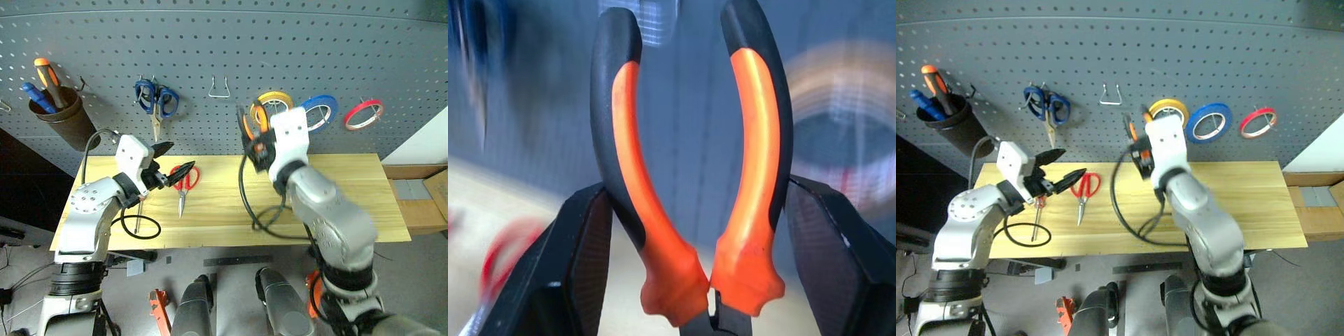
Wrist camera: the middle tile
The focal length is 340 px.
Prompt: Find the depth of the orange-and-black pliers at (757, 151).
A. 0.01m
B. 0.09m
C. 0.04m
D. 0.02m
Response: B. 0.09m

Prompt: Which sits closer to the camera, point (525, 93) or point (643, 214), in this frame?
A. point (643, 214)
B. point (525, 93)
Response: A. point (643, 214)

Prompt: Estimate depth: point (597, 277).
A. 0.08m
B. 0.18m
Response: A. 0.08m

